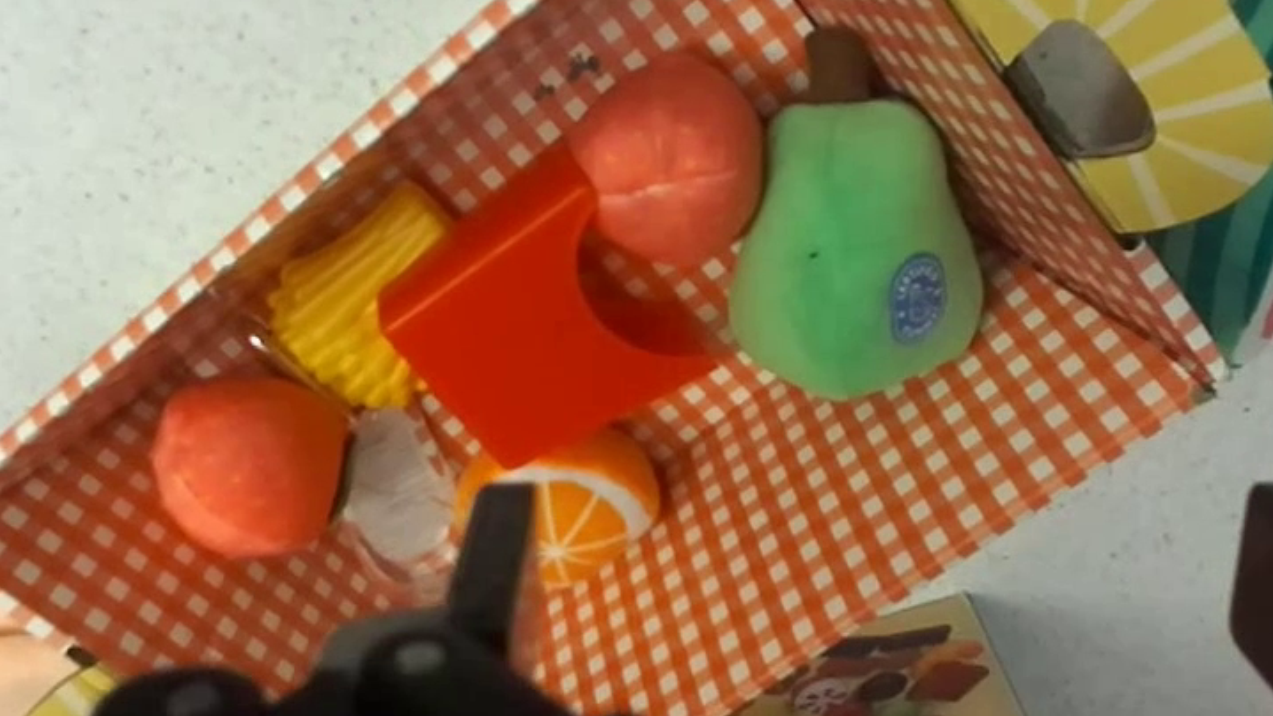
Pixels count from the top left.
(1) Would a 0.092 m slot accommodate the green toy at column 860, row 277 widthwise? (yes/no)
Solution: yes
(2) If I'm looking through this camera, how far away is the green toy at column 860, row 277? [m] Digits only.
Solution: 0.326
